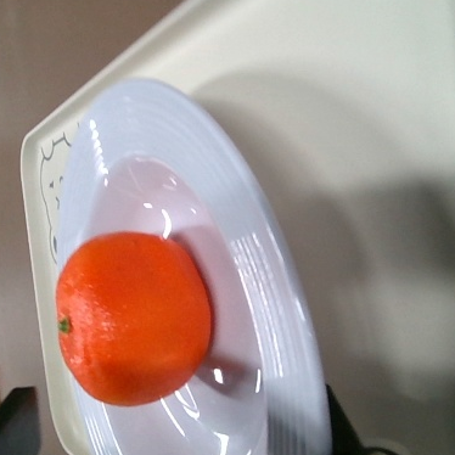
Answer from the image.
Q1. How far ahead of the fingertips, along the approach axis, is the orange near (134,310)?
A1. 1.1 centimetres from the fingertips.

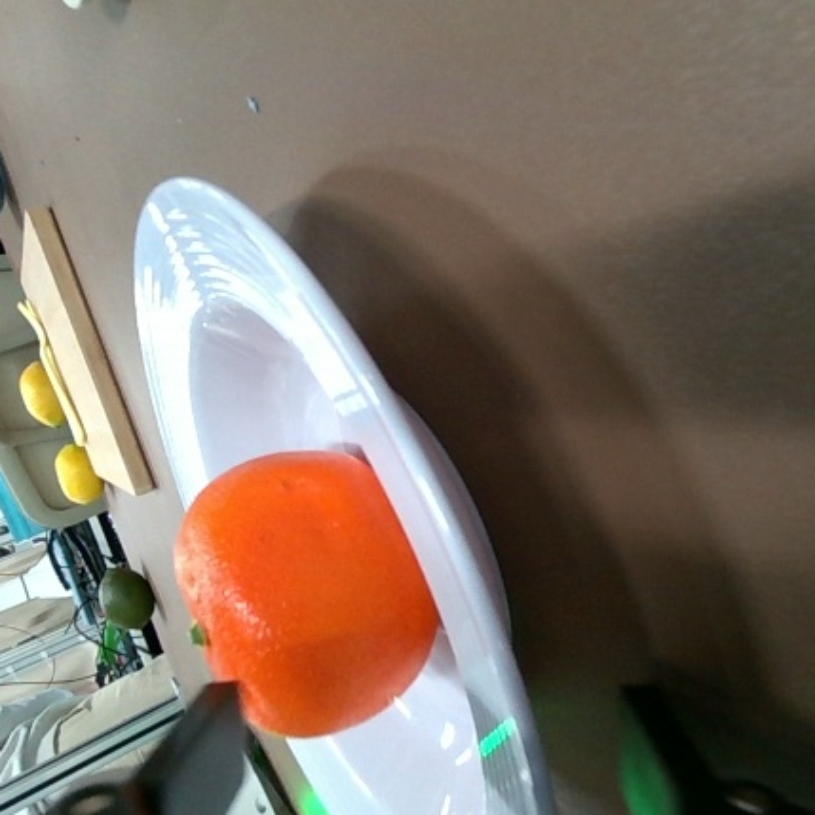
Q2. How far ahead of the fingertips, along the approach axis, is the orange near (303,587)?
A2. 0.6 centimetres from the fingertips.

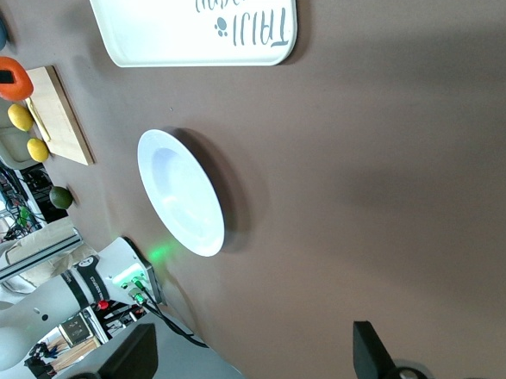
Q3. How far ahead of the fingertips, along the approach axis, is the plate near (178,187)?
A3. 41.6 centimetres from the fingertips.

